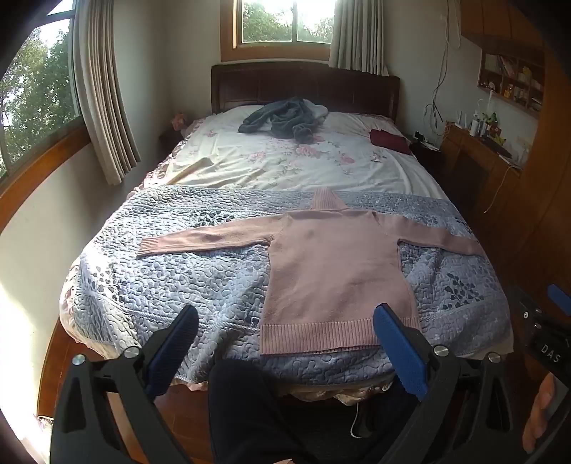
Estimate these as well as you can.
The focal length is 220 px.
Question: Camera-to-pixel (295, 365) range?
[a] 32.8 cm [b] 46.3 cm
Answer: [b] 46.3 cm

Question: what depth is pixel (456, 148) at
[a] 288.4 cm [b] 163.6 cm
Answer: [b] 163.6 cm

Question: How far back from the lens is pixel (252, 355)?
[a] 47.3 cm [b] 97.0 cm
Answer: [a] 47.3 cm

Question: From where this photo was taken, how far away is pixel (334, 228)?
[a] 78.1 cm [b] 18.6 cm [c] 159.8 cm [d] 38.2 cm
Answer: [a] 78.1 cm

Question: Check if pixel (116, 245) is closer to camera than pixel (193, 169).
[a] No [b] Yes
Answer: [b] Yes

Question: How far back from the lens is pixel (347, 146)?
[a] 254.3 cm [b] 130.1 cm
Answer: [b] 130.1 cm

